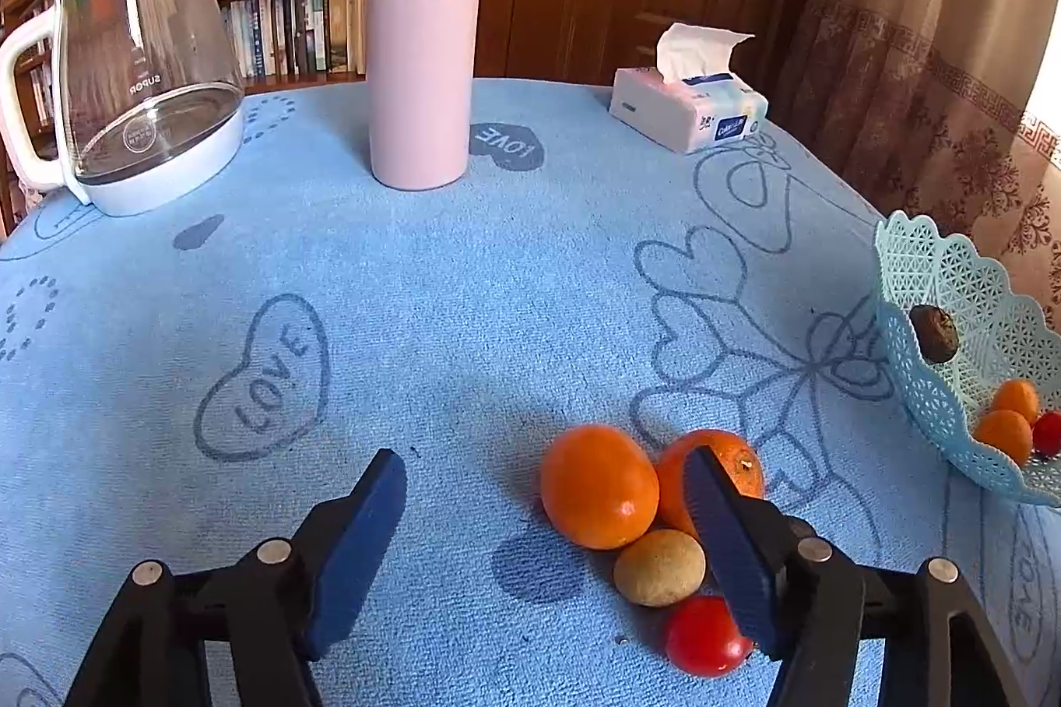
the orange at (598, 480) span across - 3.5 cm.
the orange at (598, 480) → the tissue box at (689, 114) length - 31.1 cm.
closest to lens, the red fruit at (706, 642) or the tissue box at (689, 114) - The red fruit.
camera depth of the orange at (598, 480) - 13.3 cm.
